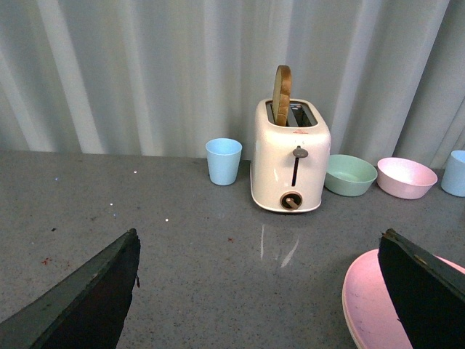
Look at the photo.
1. What forward advance puts the fingertips level with the toaster (millimeters)? Just the number.
363
2. side-to-side offset of the toaster from fingertips
Answer in millimeters. Just the number. Use signs: + is right.
91
